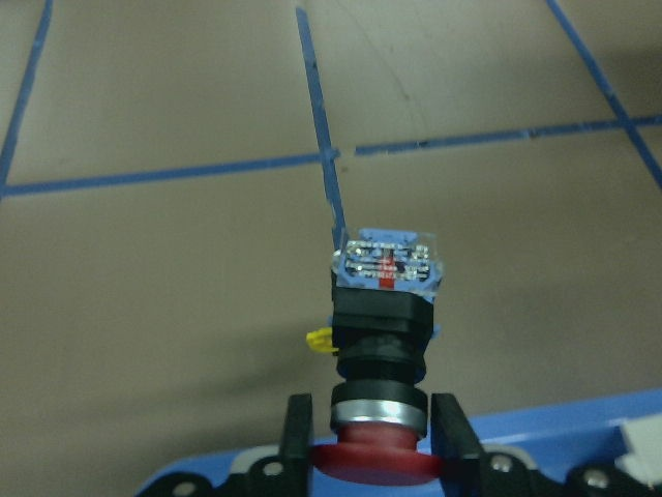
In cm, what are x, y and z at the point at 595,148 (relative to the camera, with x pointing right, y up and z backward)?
(21.6, 8.2, -39.8)

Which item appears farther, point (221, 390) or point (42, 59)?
point (42, 59)

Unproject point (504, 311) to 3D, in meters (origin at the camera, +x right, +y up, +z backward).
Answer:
(0.112, -0.042, -0.317)

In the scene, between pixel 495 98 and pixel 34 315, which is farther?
pixel 495 98

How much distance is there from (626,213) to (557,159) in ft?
0.22

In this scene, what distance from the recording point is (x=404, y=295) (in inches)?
6.21

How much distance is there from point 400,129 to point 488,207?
10.2 cm

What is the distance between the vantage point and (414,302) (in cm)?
15.7

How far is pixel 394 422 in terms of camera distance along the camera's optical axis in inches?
5.47

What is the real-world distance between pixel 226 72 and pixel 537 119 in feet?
0.93

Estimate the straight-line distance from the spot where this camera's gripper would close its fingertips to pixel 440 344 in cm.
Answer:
15.4

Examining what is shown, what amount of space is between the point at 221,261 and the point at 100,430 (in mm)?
126

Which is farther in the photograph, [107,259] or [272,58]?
[272,58]

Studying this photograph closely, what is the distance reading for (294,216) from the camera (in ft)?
1.17

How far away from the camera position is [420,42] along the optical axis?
1.551 feet

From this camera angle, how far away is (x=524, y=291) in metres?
0.33

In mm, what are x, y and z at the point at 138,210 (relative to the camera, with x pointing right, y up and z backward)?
(-148, 28, -358)

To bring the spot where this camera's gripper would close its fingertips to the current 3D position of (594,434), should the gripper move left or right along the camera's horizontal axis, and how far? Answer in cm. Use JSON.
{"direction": "right", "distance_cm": 11.4}

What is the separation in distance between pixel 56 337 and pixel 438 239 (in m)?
0.26

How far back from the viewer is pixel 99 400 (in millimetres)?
283

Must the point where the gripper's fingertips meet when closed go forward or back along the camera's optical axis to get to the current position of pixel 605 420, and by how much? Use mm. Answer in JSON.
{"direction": "forward", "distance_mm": 70}

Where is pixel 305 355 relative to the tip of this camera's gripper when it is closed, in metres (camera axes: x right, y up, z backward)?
(-0.031, -0.009, -0.139)

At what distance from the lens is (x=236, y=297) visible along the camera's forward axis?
0.32 meters

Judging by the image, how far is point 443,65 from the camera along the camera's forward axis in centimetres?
45.4

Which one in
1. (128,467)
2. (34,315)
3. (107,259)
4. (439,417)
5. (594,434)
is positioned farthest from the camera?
(107,259)

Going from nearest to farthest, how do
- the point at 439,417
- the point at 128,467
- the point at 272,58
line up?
the point at 439,417, the point at 128,467, the point at 272,58

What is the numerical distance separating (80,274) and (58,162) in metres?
0.11
